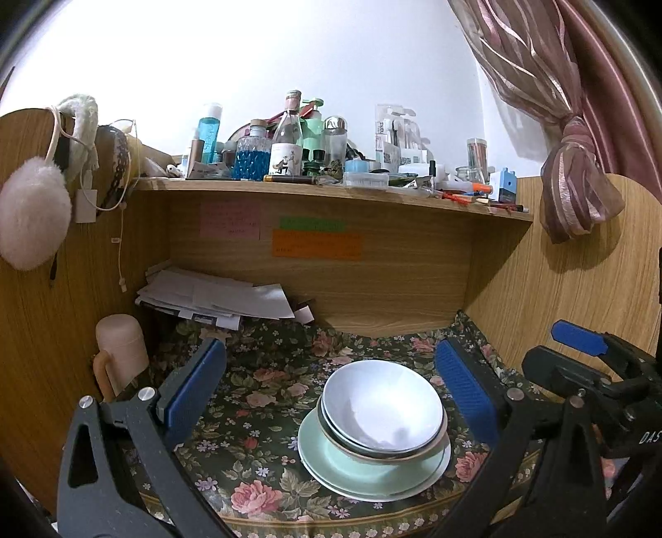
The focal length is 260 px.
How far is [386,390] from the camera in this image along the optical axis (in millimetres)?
313

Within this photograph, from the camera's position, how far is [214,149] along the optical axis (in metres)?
0.423

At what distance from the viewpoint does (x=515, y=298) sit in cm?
44.9

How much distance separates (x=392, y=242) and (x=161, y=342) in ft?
1.827

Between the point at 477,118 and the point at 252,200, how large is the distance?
0.681m

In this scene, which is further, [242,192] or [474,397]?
[242,192]

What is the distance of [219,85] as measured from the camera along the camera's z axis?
478mm

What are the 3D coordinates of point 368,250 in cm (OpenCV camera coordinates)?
(8.9, -3.8, 59.6)

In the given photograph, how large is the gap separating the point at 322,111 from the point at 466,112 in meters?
0.422

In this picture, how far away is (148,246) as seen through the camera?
0.428m

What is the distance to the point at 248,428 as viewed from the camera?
0.966 ft

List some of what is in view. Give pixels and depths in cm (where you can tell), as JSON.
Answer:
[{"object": "curtain", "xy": [575, 199]}, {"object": "floral tablecloth", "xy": [257, 418], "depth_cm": 31.7}, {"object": "white bowl", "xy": [381, 404], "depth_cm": 30.1}, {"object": "shelf", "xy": [331, 190], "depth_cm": 34.5}, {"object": "cream mug", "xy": [120, 348], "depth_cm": 25.2}, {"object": "pale green plate", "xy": [352, 468], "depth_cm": 22.5}]

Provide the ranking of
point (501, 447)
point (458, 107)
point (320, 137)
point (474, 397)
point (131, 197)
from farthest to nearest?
point (458, 107) → point (320, 137) → point (131, 197) → point (474, 397) → point (501, 447)

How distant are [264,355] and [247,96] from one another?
0.603 metres

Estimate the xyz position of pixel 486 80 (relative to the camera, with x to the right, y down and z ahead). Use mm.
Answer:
(475, -570, 506)

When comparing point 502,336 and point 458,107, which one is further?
point 458,107

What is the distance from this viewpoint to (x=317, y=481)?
0.706 ft

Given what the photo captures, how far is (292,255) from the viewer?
577mm
